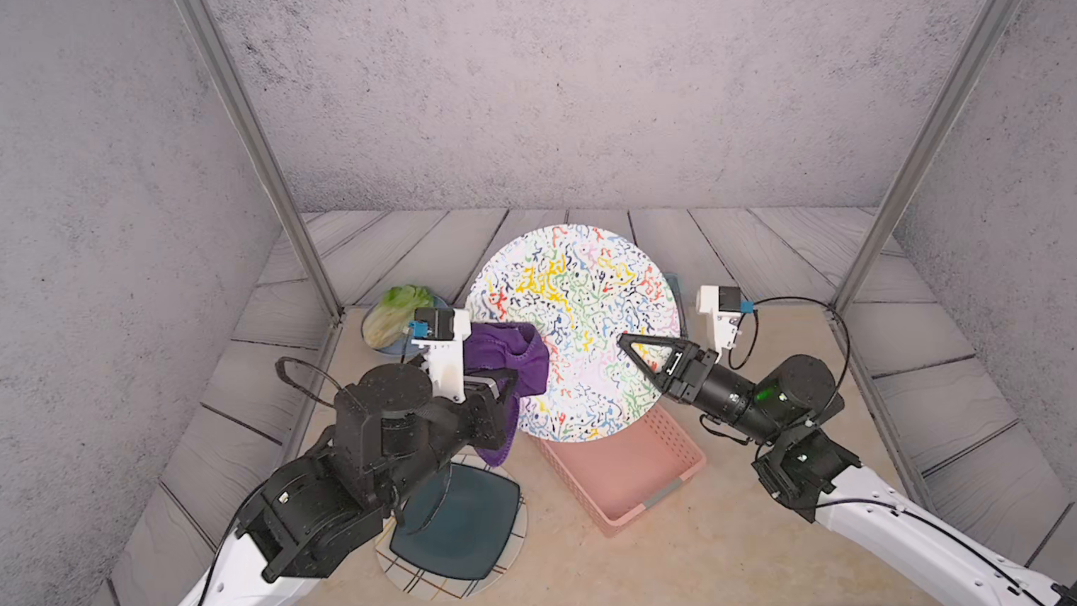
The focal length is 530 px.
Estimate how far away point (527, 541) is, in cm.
88.3
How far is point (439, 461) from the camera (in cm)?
48.2
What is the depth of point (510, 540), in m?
0.87
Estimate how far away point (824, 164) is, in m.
1.01
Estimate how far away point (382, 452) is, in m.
0.42
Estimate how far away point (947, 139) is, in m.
0.93
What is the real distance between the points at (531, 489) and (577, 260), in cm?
48.9
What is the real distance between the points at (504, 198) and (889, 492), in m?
0.82
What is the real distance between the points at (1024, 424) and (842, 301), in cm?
50.1
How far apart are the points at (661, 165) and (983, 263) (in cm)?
55.1
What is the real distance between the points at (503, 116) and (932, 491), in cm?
103.2
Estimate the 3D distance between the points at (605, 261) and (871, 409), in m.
0.76
